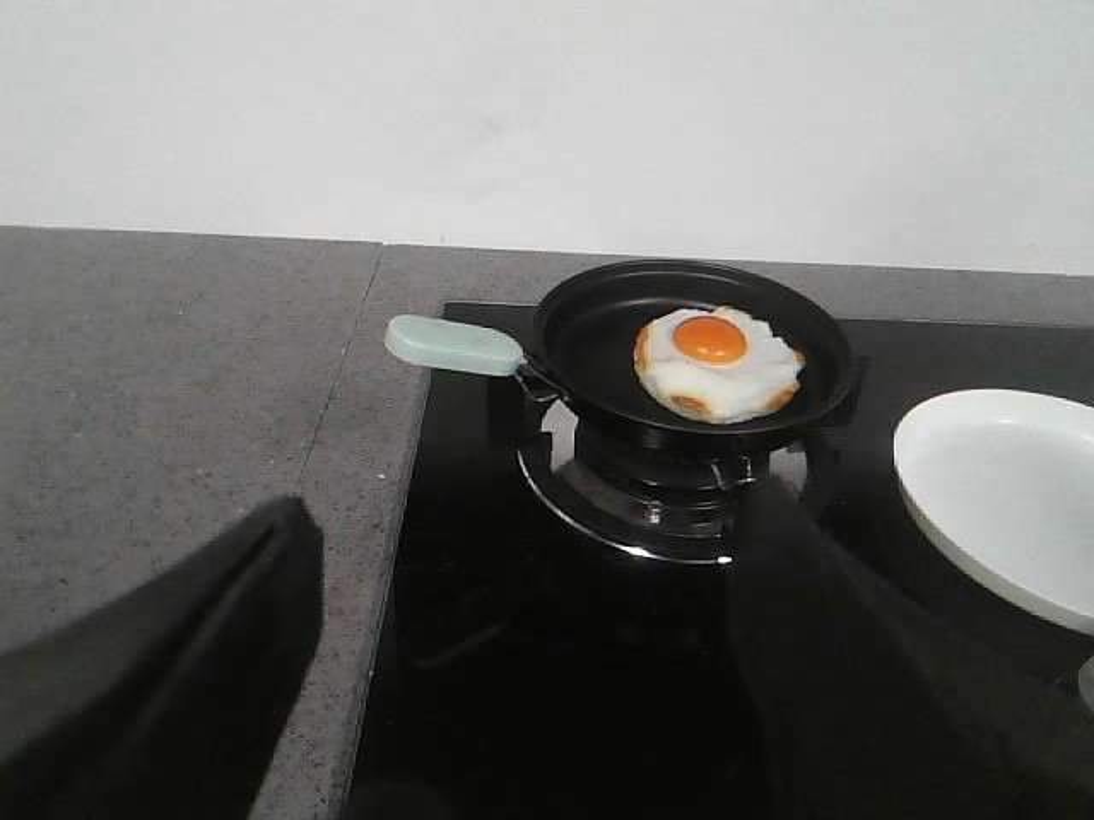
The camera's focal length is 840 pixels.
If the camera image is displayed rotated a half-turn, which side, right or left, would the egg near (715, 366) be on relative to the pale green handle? left
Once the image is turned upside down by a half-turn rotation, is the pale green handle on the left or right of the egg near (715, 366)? right
